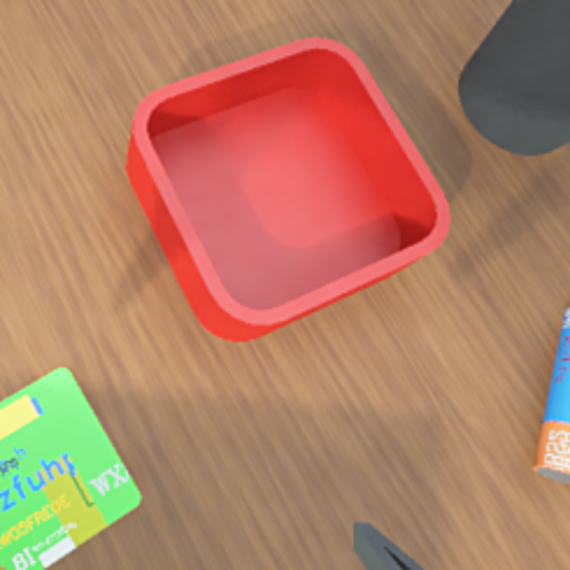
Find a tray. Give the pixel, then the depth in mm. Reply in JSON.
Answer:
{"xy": [280, 187], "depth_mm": 267}

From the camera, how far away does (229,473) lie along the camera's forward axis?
233 mm

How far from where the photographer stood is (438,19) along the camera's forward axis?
0.321 m

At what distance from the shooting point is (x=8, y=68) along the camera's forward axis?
0.812 feet

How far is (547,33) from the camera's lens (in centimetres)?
25.1

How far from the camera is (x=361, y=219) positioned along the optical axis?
0.901ft

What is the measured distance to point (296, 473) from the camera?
0.241 m

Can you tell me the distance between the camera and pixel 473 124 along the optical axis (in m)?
0.308

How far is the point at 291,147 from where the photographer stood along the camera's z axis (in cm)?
27.4
